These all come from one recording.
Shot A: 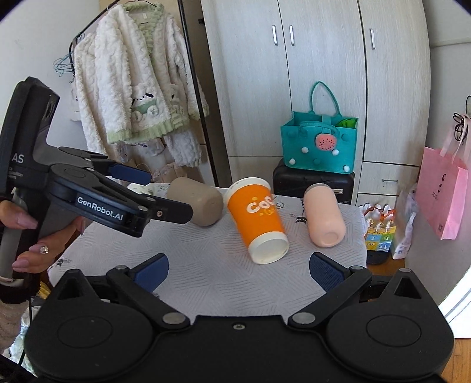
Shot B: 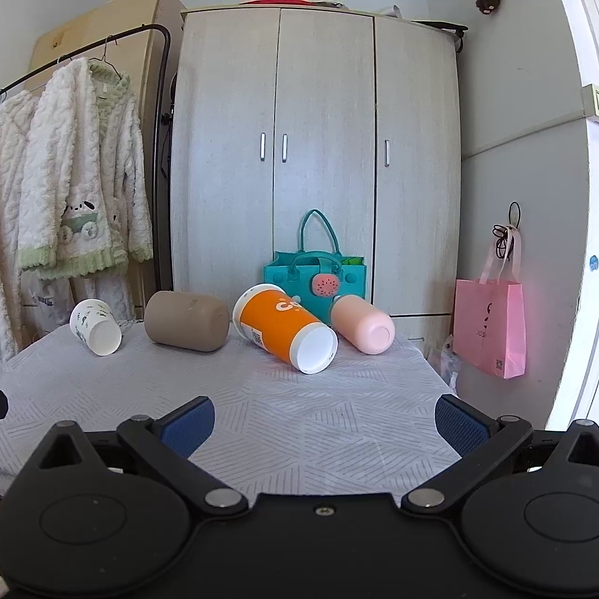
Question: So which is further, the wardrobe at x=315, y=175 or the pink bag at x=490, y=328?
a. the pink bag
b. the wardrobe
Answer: b.

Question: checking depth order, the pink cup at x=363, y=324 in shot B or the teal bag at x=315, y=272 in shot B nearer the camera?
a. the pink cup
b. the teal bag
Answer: a.

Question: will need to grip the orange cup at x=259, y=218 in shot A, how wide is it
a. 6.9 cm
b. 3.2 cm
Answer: a.

